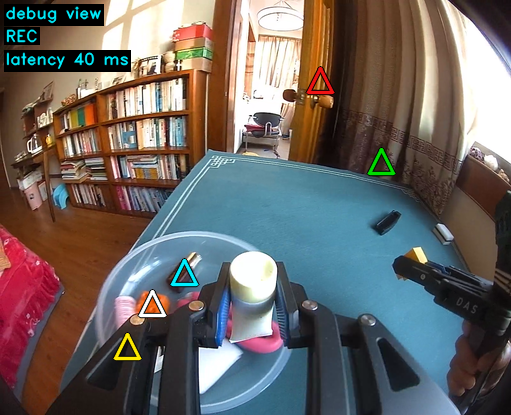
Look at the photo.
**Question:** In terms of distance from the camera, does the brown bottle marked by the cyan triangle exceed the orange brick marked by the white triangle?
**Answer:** yes

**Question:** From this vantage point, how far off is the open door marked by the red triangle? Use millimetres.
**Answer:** About 570 mm from the camera.

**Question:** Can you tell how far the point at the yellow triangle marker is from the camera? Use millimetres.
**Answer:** 49 mm.

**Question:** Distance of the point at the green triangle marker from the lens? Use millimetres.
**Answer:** Looks like 619 mm.

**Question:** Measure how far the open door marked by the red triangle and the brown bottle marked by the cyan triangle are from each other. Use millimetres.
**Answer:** I'd say 757 mm.

